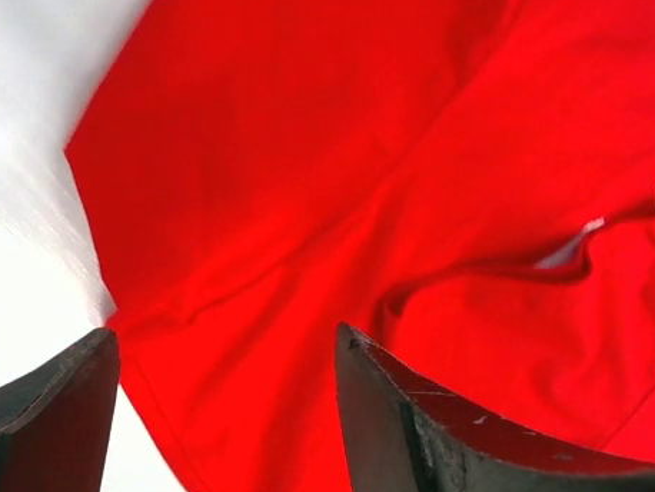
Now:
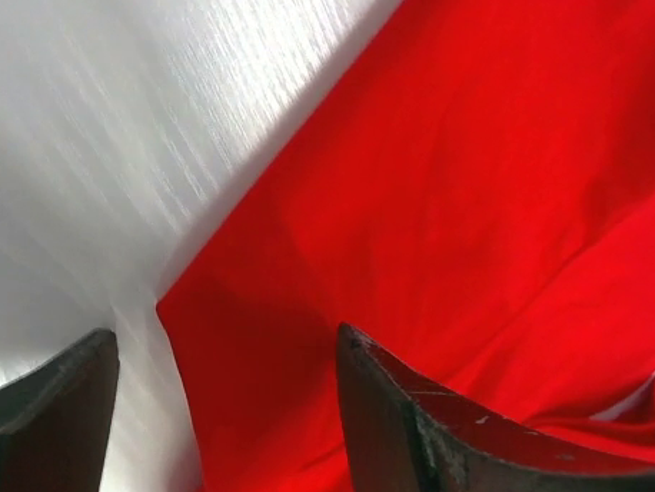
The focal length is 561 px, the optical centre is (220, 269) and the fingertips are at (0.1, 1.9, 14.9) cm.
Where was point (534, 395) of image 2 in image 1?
[441, 247]
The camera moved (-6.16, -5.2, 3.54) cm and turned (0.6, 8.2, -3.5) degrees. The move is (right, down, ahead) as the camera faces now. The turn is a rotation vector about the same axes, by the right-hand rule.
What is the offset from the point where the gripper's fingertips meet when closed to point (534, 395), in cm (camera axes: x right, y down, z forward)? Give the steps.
In image 1: (441, 247)
Lens distortion: small
With the camera's turn undone = (441, 247) rotated by (-0.6, -8.2, 3.5) degrees = (353, 264)
Disparity in x = 353 − 534 = -181 px
Pixels from centre = 353 − 220 = 133 px
Depth = (focal length × move right − pixels from centre × move ahead) ÷ disparity = (561 × (-6.16) − 133 × 3.54) ÷ (-181) = (-3455.76 − 470.82) ÷ (-181) = -3926.58 ÷ (-181) = 21.7 cm
Right of the camera ≈ 12.3 cm
Down from the camera ≈ 4.9 cm
From the fingertips = (right, down, depth) − fingertips = (12.3, 4.9, 21.7) − (0.1, 1.9, 14.9) = (12.2, 3.0, 6.8) cm
Would the fingertips close on that exact spot? no
